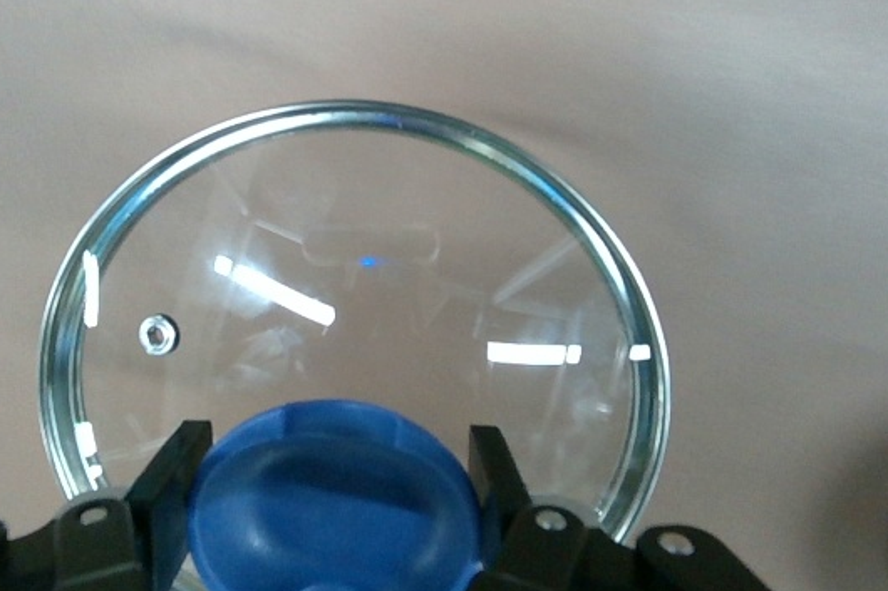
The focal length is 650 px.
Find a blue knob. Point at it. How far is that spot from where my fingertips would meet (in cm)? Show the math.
Where the fingertips would meet: at (339, 476), depth ≈ 16.4 cm
Blue knob: at (329, 501), depth ≈ 12.7 cm
Ahead = object depth - fingertip depth = 12.7 - 16.4 = -3.7 cm
Right of the fingertips ≈ 0.0 cm
Down from the fingertips ≈ -0.9 cm
Straight-line distance = sqrt(ahead^2 + right^2 + down^2) = sqrt((-3.7)^2 + 0.0^2 + (-0.9)^2) = 3.8 cm
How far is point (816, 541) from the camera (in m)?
0.35
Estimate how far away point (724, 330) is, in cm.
31.1
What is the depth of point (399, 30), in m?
0.27
